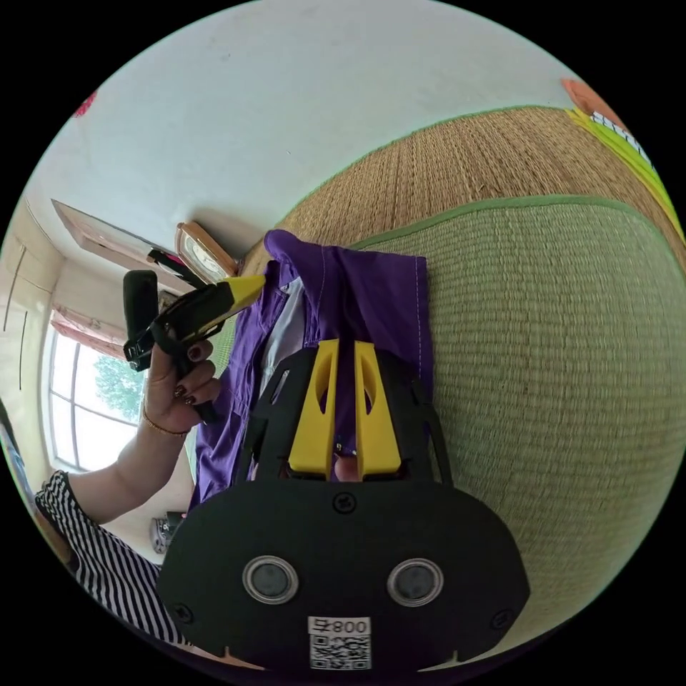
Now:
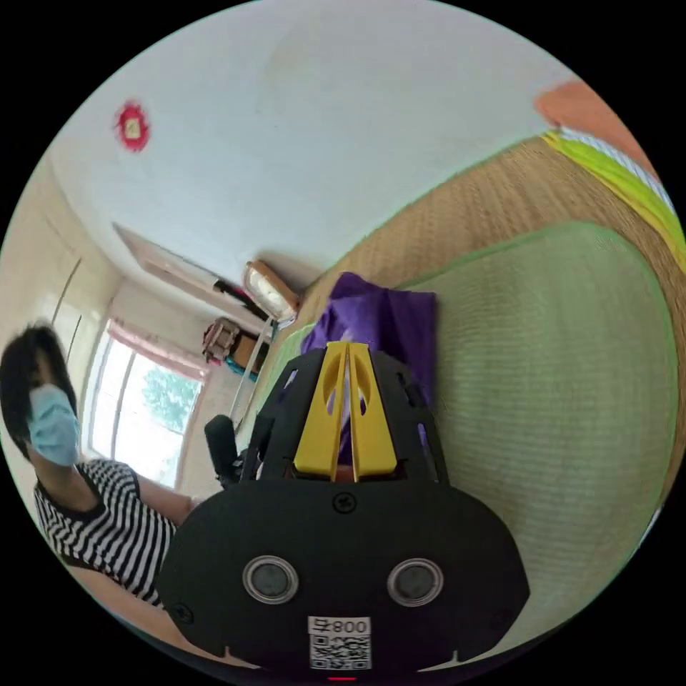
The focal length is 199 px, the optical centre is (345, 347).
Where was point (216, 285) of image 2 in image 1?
[151, 254]
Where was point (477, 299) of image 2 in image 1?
[500, 272]
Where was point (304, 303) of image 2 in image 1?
[243, 270]
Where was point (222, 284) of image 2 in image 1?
[157, 253]
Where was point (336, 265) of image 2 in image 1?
[281, 222]
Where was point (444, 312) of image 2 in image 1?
[442, 286]
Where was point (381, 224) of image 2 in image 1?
[340, 170]
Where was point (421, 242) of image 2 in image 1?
[396, 187]
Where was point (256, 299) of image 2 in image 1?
[192, 267]
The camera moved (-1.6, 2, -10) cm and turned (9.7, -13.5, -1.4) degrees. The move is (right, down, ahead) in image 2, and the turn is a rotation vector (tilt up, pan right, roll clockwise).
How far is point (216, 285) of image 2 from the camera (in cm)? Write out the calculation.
Same point in image 1: (151, 254)
Lens distortion: too large to triangulate
Depth: about 108.2 cm
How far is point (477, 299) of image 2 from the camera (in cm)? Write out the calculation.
Same point in image 1: (500, 272)
Lens distortion: too large to triangulate
Depth: about 18.3 cm
